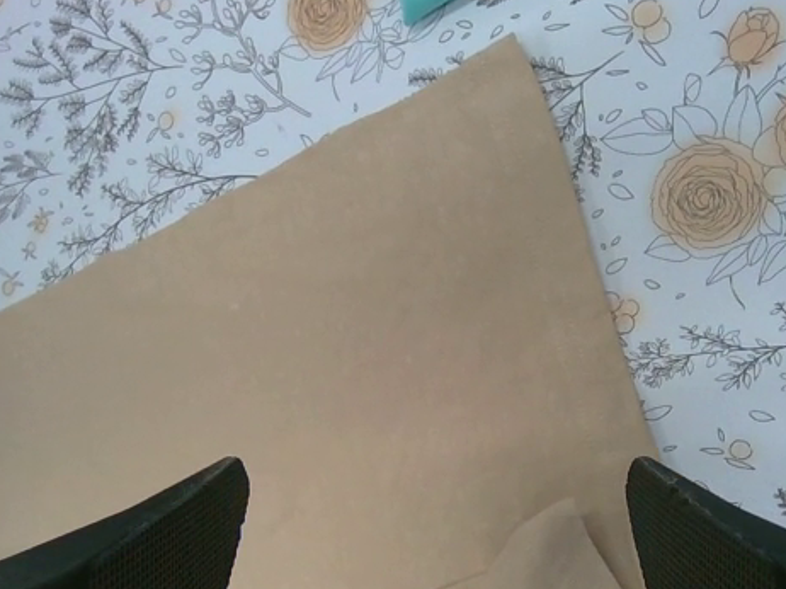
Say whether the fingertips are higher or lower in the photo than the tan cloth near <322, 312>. Lower.
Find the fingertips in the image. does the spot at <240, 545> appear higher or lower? Lower.
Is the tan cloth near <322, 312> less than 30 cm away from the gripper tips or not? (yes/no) Yes.
